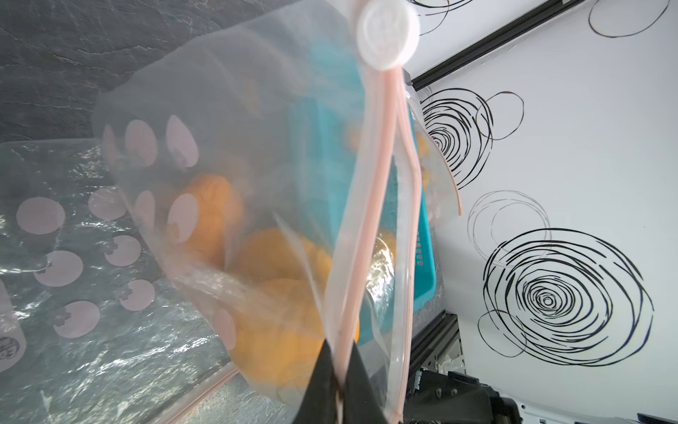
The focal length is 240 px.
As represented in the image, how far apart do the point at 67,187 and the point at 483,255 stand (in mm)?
845

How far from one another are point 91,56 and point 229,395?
0.336 metres

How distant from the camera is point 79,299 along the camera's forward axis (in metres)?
0.187

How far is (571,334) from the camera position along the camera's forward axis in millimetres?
585

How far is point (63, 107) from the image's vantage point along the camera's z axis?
19.6 centimetres

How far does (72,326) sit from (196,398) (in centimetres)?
12.2

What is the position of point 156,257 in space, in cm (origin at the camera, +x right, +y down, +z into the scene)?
(-17.2, 3.9, 22.6)

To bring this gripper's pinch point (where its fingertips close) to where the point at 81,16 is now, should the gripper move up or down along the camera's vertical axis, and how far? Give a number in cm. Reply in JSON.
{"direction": "up", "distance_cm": 21.6}

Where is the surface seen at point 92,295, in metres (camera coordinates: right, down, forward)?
(-0.198, 0.062, 0.192)

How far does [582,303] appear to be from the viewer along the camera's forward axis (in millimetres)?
572

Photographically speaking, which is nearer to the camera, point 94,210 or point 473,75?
point 94,210

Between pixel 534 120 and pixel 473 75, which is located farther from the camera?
pixel 473 75

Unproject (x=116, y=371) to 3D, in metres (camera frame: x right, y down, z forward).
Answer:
(-0.183, 0.122, 0.196)

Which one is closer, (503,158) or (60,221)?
(60,221)

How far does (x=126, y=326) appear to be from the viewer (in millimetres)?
204

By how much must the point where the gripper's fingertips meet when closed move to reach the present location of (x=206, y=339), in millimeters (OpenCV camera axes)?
(-136, 72, 152)

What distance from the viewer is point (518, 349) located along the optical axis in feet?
2.155

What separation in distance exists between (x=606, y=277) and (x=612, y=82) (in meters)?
0.416

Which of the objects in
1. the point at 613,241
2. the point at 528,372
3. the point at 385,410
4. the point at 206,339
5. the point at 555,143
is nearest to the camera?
the point at 385,410

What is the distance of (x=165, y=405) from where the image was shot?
0.215 m

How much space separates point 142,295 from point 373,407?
24.3 cm

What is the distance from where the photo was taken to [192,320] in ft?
0.789

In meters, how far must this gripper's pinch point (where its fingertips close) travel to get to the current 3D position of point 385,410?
0.096

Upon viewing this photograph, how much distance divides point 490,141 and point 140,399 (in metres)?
0.863

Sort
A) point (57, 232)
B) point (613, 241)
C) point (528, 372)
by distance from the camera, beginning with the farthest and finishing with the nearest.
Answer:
point (528, 372)
point (613, 241)
point (57, 232)

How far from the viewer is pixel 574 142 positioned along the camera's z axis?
57.6 centimetres

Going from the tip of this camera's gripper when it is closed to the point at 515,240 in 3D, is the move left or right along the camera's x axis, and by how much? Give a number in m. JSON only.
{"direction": "right", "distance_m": 0.495}
